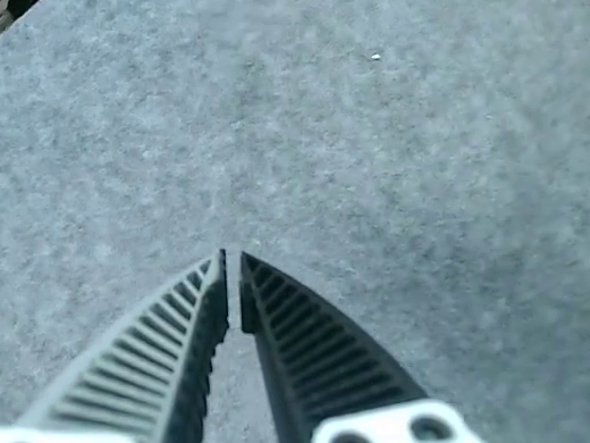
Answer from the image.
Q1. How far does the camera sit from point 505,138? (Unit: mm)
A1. About 200 mm.

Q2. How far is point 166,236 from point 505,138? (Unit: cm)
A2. Somewhere around 14.1 cm.

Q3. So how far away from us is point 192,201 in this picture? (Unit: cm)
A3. Estimated at 21.3 cm.

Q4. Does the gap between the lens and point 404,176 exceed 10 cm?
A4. Yep

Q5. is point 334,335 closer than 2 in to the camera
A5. Nope

